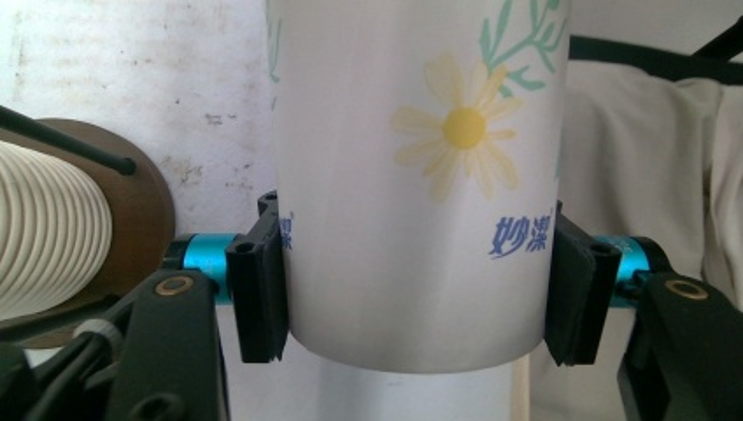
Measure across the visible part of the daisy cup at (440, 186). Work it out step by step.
Physical span: about 4.7 cm
Edge pixels: (277, 186), (556, 186)
Span in the image = 556 - 277 = 279 px
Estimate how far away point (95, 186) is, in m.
0.174
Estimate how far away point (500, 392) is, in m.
0.198
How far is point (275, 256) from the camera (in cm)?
7.1
